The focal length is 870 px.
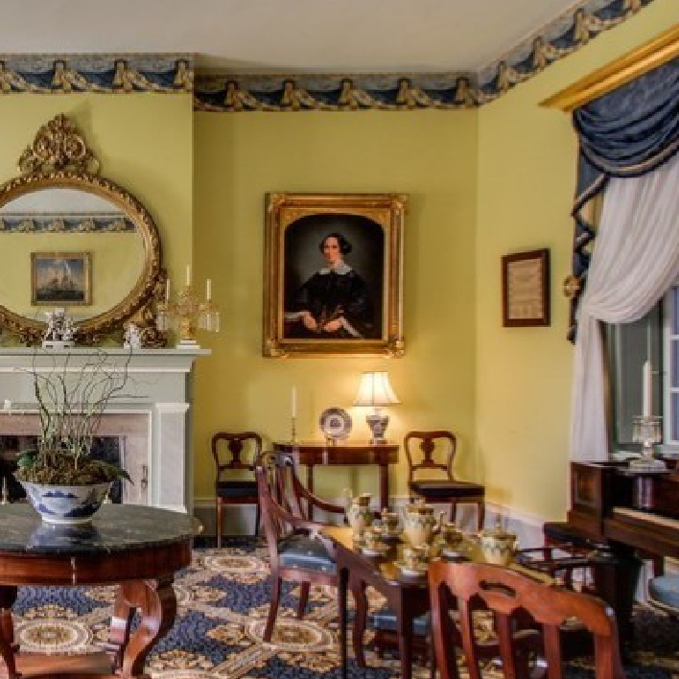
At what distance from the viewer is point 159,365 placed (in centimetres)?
665

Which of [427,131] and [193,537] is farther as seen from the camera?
[427,131]

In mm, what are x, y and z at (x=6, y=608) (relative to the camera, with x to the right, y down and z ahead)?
(-1331, 1076, 3500)

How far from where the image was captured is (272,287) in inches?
281

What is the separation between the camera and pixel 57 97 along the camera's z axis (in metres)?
6.88

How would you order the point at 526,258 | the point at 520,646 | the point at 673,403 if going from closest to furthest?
the point at 520,646 < the point at 673,403 < the point at 526,258

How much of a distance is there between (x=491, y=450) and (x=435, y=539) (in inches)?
146

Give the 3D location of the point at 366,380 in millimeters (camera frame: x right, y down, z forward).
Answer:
(219, 326, 6928)

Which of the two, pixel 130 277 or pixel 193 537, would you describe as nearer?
pixel 193 537

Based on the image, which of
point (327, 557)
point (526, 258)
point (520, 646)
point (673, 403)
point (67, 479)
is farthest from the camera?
point (526, 258)

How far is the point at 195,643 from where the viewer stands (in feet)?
14.2

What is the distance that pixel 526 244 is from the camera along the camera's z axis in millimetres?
6455

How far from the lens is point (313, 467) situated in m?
7.04

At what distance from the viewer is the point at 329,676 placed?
3859 millimetres

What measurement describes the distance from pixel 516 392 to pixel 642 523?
291cm

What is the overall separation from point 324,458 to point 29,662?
327cm

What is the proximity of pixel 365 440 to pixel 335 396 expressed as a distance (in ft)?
1.48

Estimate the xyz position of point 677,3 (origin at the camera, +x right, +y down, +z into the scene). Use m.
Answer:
(1.89, -1.88, 4.83)

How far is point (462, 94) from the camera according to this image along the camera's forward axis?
7.20 meters

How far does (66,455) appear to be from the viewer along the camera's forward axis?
3.40 meters

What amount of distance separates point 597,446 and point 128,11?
4.23m

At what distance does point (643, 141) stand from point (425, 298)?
2.75 meters

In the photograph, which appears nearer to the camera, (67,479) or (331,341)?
(67,479)
